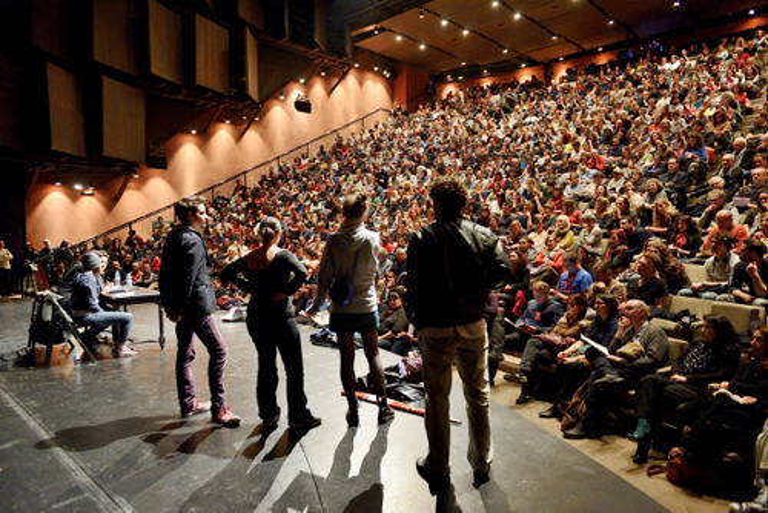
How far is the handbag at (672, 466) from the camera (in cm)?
294.3
